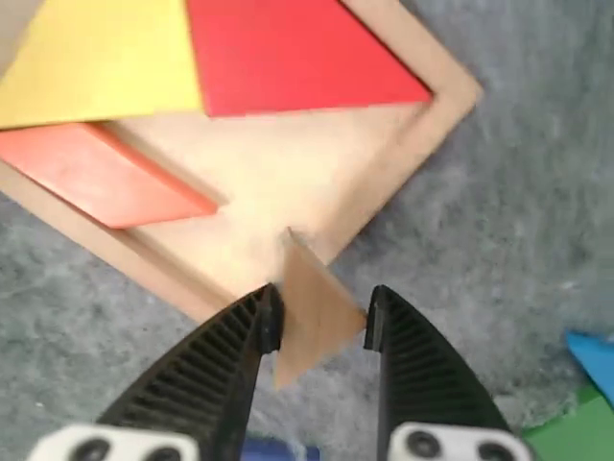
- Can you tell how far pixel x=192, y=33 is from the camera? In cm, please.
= 12.5
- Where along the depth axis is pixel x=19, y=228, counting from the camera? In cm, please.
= 16.1
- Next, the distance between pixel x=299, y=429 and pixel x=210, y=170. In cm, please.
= 12.2
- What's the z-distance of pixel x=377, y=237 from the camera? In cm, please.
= 16.2
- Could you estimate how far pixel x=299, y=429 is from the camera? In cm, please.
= 19.4
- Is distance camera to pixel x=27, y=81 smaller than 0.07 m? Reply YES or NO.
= NO.
